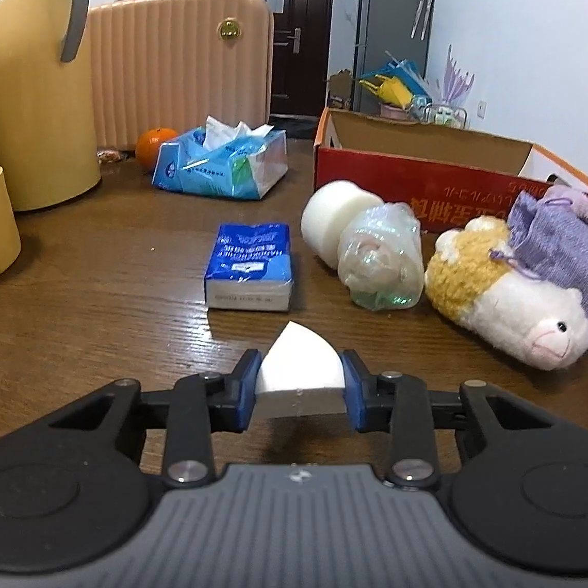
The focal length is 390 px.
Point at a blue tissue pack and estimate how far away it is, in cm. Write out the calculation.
Pixel: (250, 265)
Edge pixels: (206, 267), (291, 267)
Size in the image = 291 - 206 = 85 px
Actual size ~ 5.3 cm
Depth = focal length * actual size / size in the image = 390 * 5.3 / 85 = 24.3 cm
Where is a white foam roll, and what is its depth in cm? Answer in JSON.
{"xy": [335, 219], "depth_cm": 25.4}
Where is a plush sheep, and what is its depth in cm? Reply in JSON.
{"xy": [510, 301], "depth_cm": 19.5}
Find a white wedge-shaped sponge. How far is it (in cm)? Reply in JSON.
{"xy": [296, 358], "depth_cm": 13.6}
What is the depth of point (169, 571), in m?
0.036
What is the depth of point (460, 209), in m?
0.334
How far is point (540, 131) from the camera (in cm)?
117.6
